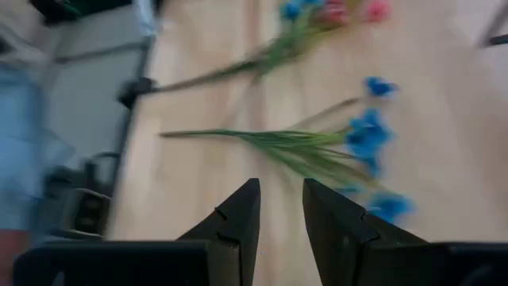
Where do I need to move, side to side and up and down, to be pointing at the blue blossom near (379, 87)? Answer in a sentence.
Answer:
Before approaching the blue blossom near (379, 87), the arm must first move 11.9 centimetres to the right and 1.8 centimetres up.
How much more must the gripper move forward for its fingers to be level with the blue blossom near (379, 87)? Answer in a sentence.
Answer:
Ignoring sideways offset, the blue blossom near (379, 87) is ahead of the fingertips along the approach axis by 17.2 centimetres.
